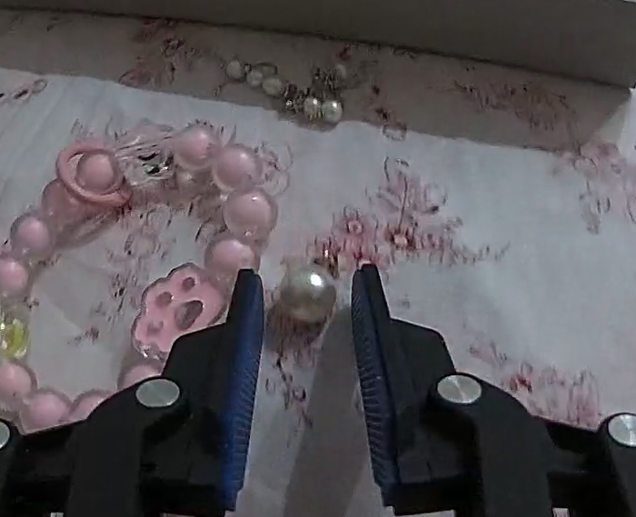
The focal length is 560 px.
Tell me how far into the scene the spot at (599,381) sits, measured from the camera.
11.7 centimetres
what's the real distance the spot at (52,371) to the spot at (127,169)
6.0 centimetres
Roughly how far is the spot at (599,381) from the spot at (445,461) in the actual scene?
6.5 centimetres
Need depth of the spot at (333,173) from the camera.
14.8 centimetres
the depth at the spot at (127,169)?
15.0 centimetres
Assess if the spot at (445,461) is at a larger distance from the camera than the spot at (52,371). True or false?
false
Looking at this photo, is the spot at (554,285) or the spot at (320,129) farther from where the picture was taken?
the spot at (320,129)
